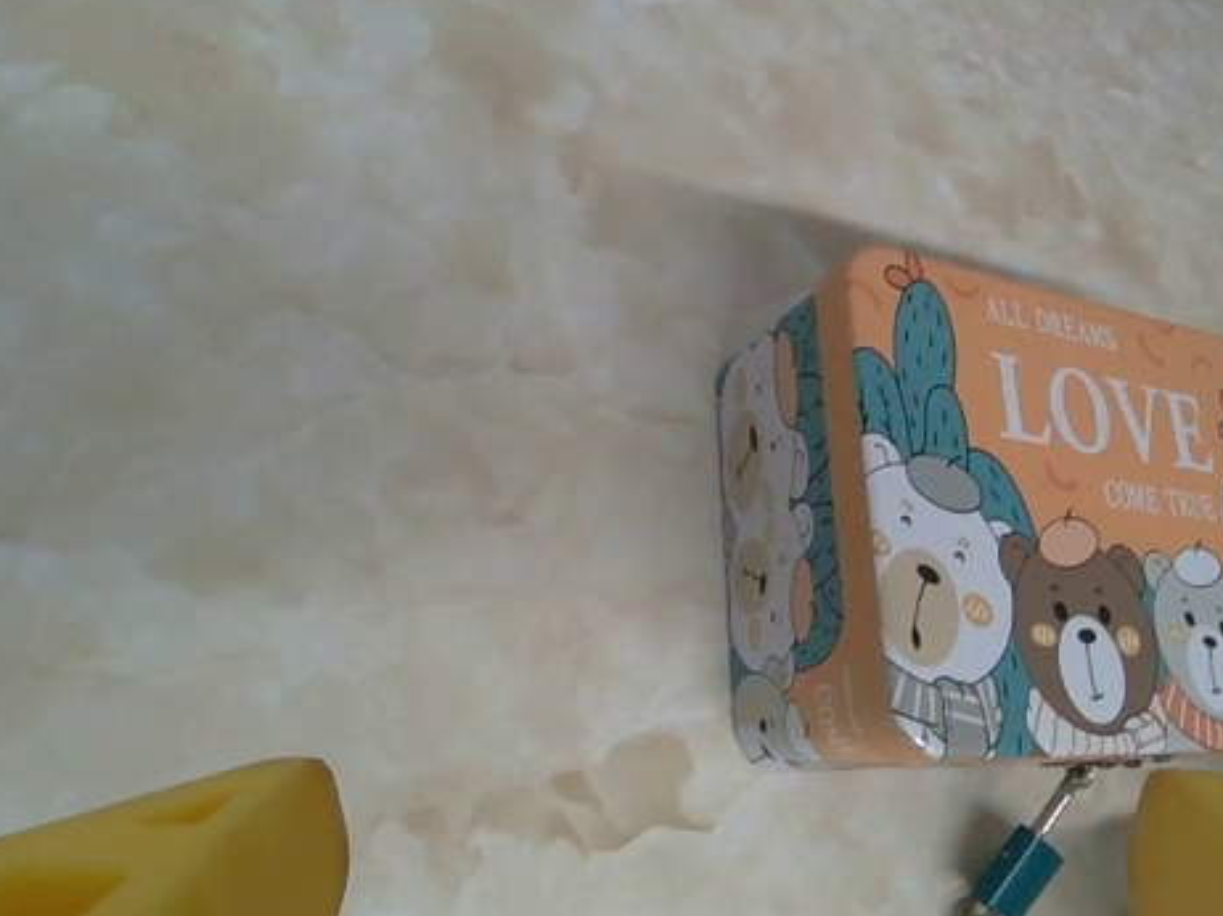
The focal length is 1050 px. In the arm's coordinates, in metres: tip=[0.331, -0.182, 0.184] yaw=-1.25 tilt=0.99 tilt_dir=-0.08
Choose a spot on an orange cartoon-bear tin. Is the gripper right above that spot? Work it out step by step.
Orange cartoon-bear tin: at (1020, 536)
Spot straight below the gripper: (333, 868)
Error right in the image ≈ 0.137 m
Error up in the image ≈ 0.080 m
Image right, in the arm's axes = (cos(yaw), sin(yaw)) = (cos(-1.25), sin(-1.25)) = (0.315, -0.949)
Image up, in the arm's axes = (-sin(yaw), cos(yaw)) = (0.949, 0.315)
Move = error right × image right + error up × image up = 0.137 × (0.315, -0.949) + 0.080 × (0.949, 0.315) = (0.119, -0.105) m
Goal = tip + move = (0.331, -0.182) + (0.119, -0.105) = (0.450, -0.287) m
Length of the move = √(0.119² + (-0.105)²) = 0.159 m
Lined up (within 0.02 m)? 0.159 ≥ 0.02, so no
